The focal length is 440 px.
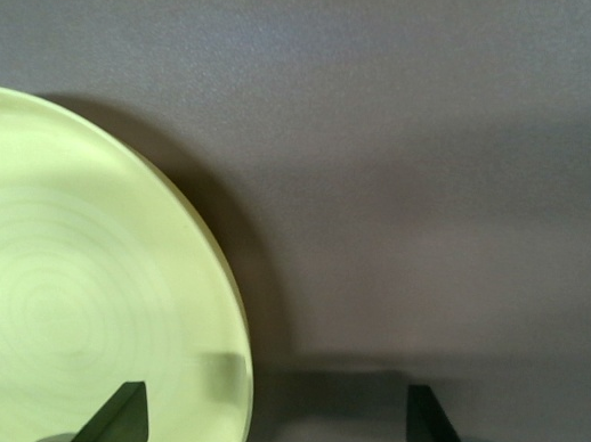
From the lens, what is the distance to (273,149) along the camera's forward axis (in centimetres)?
14.3

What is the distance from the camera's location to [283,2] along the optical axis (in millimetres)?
132

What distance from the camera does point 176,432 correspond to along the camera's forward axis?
17.8 centimetres

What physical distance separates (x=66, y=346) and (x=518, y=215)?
177 mm

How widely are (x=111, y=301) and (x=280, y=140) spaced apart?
0.300 ft

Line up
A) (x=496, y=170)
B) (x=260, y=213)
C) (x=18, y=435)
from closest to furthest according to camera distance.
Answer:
(x=496, y=170) → (x=260, y=213) → (x=18, y=435)

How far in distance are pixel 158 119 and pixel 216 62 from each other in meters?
0.03

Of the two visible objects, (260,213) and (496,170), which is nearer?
(496,170)

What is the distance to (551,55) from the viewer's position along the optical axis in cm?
11.8

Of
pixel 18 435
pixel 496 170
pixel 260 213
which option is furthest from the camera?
pixel 18 435

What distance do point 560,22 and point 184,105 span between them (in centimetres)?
11.2

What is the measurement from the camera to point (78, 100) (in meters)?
0.15

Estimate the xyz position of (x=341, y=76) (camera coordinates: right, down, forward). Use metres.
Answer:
(0.014, -0.043, 0.133)

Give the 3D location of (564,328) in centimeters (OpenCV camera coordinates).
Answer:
(8.5, 3.4, 13.4)

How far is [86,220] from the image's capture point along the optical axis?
0.538 feet

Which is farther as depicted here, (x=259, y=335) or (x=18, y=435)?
(x=18, y=435)

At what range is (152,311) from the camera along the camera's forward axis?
167mm

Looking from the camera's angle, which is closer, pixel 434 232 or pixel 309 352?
pixel 434 232

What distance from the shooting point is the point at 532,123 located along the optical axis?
0.404 feet

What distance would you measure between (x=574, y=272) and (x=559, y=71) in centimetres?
5.9

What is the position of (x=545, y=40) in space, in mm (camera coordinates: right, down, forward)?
(68, -49, 118)

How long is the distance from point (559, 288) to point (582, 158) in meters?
0.04

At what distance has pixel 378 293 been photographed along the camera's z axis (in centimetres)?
14.6
